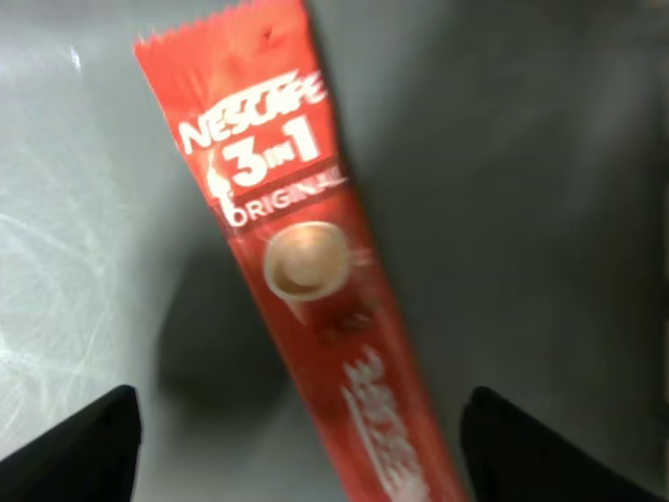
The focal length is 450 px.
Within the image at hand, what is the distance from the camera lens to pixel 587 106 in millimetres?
112

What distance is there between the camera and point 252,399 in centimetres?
10.6

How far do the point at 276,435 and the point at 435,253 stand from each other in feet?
0.193

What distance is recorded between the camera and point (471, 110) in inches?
4.23

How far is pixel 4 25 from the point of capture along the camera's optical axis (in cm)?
7.6

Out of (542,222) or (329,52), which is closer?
(329,52)

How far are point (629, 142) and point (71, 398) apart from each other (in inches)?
5.60

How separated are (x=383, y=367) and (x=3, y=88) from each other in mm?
97

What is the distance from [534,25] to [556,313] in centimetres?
7.1

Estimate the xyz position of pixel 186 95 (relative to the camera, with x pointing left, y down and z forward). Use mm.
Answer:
(30, -31, 88)

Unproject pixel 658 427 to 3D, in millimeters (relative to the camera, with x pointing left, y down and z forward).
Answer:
(-89, 49, 131)

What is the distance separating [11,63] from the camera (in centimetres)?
7.9

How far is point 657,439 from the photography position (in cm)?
13.3

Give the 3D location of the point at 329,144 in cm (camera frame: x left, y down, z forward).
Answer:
(0.1, -2.3, 9.7)

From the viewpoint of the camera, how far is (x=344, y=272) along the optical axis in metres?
0.100

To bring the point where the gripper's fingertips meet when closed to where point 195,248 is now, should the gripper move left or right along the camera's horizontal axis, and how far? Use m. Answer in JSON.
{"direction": "left", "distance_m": 0.021}

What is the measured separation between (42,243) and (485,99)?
102mm

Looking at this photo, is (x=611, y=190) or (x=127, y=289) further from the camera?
(x=611, y=190)

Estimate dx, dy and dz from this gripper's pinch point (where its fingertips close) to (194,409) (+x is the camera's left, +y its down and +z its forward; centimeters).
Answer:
(2.4, 0.3, 0.7)

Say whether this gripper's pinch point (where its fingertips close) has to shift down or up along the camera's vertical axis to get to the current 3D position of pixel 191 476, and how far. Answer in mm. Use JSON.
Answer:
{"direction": "down", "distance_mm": 20}

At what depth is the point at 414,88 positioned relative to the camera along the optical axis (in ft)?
0.338

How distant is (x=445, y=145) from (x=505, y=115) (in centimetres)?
1.6

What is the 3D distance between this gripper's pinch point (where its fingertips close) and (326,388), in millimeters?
13

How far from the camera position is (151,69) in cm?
8.5
